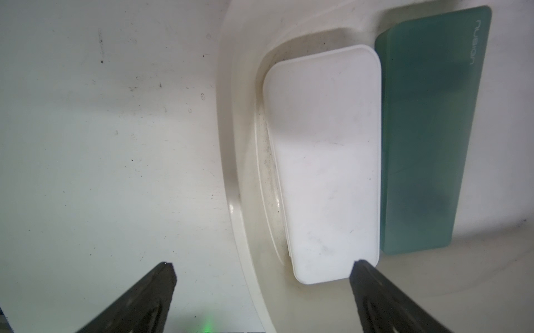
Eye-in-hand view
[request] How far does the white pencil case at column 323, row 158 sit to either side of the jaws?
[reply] 49 mm to the right
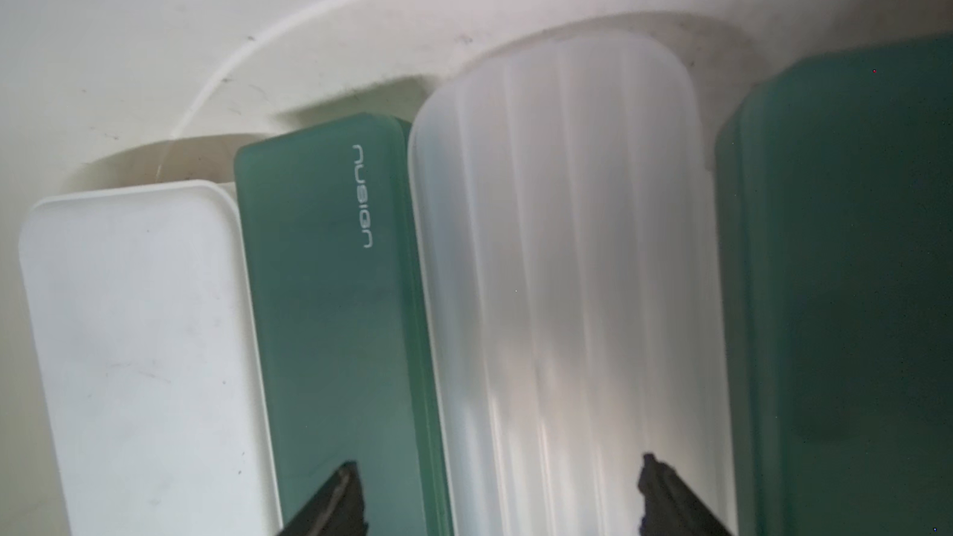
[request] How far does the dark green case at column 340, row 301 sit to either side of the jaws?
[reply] 51 mm to the left
